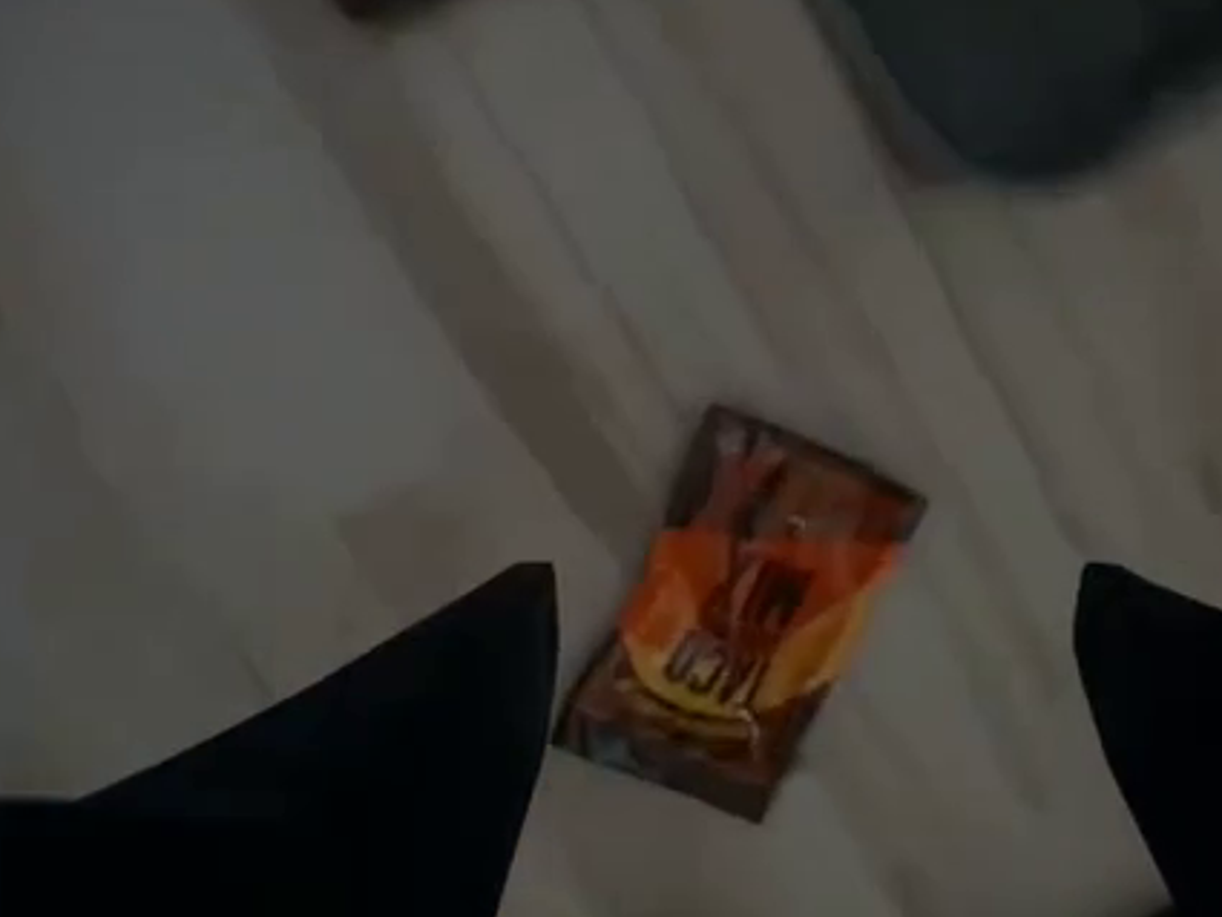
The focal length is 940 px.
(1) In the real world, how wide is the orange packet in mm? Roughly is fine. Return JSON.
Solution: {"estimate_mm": 73}
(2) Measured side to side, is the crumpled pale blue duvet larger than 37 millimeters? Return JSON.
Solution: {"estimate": null}
